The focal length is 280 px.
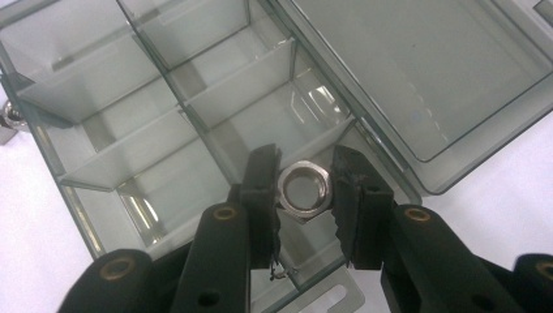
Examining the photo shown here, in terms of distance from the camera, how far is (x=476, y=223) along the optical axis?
0.512 ft

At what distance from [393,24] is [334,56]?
0.045m

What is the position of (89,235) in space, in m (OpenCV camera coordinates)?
(-0.082, 0.035, 0.123)

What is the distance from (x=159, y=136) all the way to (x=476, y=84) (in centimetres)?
18.7

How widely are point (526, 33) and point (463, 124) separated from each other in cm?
7.7

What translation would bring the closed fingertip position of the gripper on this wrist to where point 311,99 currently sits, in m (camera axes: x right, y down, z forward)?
(0.012, -0.041, 0.059)

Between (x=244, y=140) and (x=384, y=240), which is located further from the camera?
(x=244, y=140)

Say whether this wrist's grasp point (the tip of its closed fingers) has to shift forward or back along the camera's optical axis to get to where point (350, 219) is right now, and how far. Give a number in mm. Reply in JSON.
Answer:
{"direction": "back", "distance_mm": 32}

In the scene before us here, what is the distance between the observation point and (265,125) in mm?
169

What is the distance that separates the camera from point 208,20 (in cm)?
16.1

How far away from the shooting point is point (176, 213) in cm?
16.0

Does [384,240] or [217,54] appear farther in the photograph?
[217,54]

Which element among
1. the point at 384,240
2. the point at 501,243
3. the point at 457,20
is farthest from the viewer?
the point at 457,20

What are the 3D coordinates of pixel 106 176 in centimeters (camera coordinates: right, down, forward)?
(-8.7, 1.0, 14.4)

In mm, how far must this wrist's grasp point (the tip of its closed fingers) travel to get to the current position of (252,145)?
61

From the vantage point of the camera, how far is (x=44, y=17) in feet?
0.509

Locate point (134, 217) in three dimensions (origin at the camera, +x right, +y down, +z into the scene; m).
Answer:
(-0.080, 0.035, 0.161)

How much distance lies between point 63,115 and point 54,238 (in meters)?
0.070

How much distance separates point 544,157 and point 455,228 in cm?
6.8

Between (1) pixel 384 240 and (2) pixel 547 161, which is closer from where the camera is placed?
(1) pixel 384 240

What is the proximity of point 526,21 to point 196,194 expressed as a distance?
23.4cm

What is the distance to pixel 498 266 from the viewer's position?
0.210 feet

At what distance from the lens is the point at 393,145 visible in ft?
0.502

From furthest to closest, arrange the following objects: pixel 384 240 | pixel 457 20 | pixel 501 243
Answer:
pixel 457 20, pixel 501 243, pixel 384 240

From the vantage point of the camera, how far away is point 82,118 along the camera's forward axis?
0.555ft

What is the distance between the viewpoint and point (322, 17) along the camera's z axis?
0.609 feet

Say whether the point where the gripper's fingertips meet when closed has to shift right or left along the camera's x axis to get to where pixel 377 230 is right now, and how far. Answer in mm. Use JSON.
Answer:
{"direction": "right", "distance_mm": 18}
